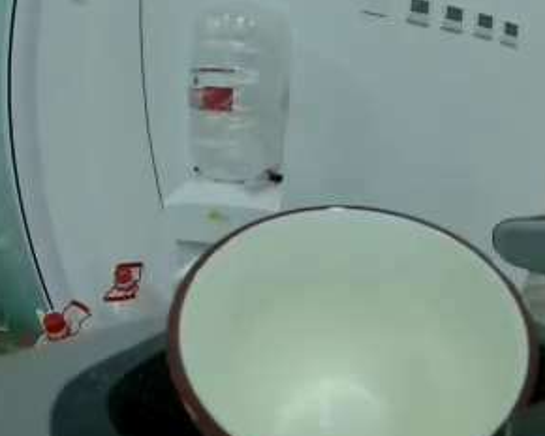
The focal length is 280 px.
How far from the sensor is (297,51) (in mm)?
801

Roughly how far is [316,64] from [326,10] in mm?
184

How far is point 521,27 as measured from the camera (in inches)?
25.83

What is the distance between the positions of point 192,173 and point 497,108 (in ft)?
3.743

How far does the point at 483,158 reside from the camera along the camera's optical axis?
0.891 meters

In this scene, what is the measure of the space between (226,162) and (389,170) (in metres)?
0.574

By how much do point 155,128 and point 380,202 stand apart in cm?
82.6

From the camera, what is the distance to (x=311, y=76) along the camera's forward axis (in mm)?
828

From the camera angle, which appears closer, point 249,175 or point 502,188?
point 249,175

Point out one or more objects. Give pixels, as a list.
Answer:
- cup (350,361)

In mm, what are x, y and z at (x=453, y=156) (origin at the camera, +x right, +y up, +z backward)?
(674, 216, -899)

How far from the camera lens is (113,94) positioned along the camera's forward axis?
883mm

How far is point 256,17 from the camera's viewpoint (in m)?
0.580

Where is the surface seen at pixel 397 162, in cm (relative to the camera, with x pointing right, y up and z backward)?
(43.9, 19.1, -92.2)

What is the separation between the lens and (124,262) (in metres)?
1.134

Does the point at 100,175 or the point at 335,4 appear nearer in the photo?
the point at 335,4

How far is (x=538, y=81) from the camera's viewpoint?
734mm

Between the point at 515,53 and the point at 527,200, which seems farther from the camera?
the point at 527,200
